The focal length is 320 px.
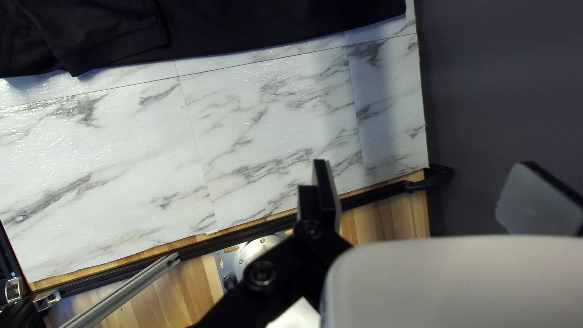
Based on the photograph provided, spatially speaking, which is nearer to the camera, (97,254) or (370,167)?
(97,254)

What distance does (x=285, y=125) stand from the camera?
0.58 metres

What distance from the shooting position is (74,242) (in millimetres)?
518

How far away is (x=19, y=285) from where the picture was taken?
0.50m

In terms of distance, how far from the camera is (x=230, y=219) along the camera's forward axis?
0.58m

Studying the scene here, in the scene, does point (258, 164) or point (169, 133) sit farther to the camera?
point (258, 164)

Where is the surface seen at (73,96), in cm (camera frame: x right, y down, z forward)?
(-31.4, -10.5, 48.3)

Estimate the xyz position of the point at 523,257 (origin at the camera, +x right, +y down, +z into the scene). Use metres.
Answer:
(0.056, 0.021, 0.074)

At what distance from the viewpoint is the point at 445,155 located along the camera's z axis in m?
0.69

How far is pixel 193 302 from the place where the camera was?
59.8 cm

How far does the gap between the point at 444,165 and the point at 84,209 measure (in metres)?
0.70

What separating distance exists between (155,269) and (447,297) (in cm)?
52.2

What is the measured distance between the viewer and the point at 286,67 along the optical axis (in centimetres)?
56.6

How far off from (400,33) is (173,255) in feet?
1.92

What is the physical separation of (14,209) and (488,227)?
0.84 m

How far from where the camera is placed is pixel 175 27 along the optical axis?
50.0cm

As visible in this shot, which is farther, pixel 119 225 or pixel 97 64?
pixel 119 225

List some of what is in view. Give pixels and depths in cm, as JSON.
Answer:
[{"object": "t-shirt", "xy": [243, 24], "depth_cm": 52.8}]
